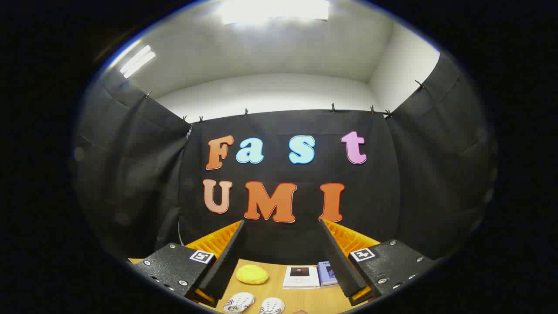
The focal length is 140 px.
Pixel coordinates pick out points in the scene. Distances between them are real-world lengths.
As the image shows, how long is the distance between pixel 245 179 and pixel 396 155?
4.147 ft

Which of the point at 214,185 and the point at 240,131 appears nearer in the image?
the point at 214,185

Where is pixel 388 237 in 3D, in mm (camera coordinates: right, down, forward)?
(769, 625, 693)

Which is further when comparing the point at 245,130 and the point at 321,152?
the point at 245,130

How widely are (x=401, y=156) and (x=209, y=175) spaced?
5.362 feet

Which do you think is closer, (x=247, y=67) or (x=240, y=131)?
(x=240, y=131)

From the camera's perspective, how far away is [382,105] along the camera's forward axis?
164.8 cm

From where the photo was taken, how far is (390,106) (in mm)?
1458

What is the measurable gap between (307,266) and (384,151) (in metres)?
1.137

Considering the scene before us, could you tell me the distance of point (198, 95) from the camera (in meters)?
2.022

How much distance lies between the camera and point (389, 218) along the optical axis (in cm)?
74.9

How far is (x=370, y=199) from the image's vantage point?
0.834 metres

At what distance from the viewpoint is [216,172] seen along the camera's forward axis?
1126mm

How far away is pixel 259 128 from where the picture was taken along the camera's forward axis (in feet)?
3.974

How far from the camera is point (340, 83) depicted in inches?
73.50

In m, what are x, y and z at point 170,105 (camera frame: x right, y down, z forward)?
(-2.406, -1.406, 2.095)

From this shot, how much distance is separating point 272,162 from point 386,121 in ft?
3.785

